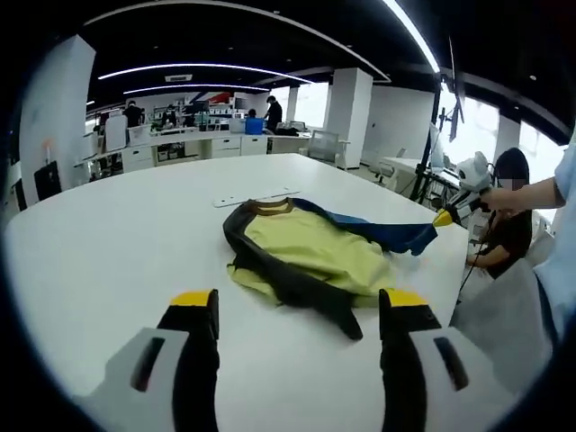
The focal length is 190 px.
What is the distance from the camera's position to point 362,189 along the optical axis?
30.82 inches

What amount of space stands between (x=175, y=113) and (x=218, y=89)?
6.897 ft

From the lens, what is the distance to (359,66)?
342.3 cm

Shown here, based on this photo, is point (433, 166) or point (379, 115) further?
point (379, 115)

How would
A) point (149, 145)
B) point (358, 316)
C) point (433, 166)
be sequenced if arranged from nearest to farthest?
point (358, 316) → point (433, 166) → point (149, 145)

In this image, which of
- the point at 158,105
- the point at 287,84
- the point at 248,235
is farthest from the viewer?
the point at 287,84

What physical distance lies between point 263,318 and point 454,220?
0.41 m

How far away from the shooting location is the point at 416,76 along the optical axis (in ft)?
9.93

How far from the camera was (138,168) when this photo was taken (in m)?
1.55

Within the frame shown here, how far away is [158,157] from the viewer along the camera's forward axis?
3.59m

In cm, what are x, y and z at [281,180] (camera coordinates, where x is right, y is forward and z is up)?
(-6.2, 74.6, 12.2)

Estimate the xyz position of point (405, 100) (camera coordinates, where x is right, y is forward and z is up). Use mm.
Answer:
(2896, 3821, 2953)

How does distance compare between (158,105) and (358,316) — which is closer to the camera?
(358,316)

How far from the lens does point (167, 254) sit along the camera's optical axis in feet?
0.98

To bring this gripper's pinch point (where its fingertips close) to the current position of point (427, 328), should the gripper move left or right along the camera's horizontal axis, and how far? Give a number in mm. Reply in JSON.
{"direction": "right", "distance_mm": 61}

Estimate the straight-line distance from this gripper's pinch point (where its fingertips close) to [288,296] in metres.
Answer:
0.16

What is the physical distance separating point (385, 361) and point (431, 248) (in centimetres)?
48.3

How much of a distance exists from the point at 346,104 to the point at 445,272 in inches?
178.14

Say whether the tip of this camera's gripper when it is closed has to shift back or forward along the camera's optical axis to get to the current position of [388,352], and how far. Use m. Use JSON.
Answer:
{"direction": "back", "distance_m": 0.060}

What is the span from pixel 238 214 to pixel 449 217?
475mm

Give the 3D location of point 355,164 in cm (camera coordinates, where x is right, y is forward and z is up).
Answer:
(148.6, 460.2, 119.7)

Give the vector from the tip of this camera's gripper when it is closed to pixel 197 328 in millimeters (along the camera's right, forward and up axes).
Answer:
(-41, -61, -1)

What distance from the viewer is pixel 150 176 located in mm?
644

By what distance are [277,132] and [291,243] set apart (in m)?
2.84

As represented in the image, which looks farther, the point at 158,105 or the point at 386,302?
the point at 158,105

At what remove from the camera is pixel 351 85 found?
3637 millimetres

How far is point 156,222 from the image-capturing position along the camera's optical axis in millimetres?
376
